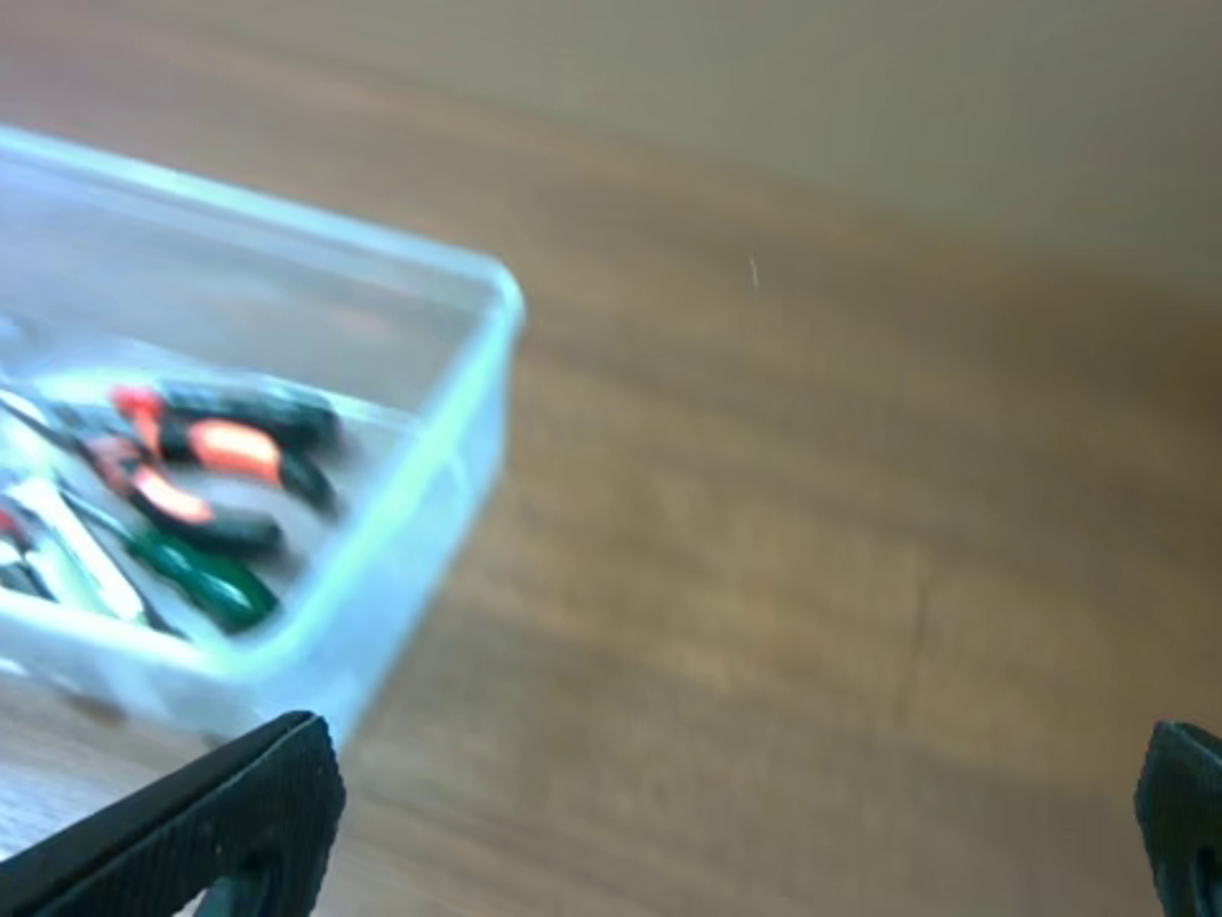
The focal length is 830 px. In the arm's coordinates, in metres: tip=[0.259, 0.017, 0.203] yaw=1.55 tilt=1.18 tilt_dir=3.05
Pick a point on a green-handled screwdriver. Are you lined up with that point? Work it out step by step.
Green-handled screwdriver: at (217, 582)
Where the gripper would land, going straight down: below the picture
Offset right in the picture ≈ -0.167 m
Offset up in the picture ≈ 0.137 m
Picture right, in the arm's axes = (cos(yaw), sin(yaw)) = (cos(1.55), sin(1.55)) = (0.021, 1.000)
Picture up, in the arm's axes = (-sin(yaw), cos(yaw)) = (-1.000, 0.021)
Move = offset right * picture right + offset up * picture up = -0.167 * (0.021, 1.000) + 0.137 * (-1.000, 0.021) = (-0.141, -0.164) m
Target = tip + move = (0.259, 0.017) + (-0.141, -0.164) = (0.118, -0.147) m
Distance to move = sqrt((-0.141)^2 + (-0.164)^2) = 0.216 m
Lined up (within 0.02 m)? 0.216 >= 0.02, so no
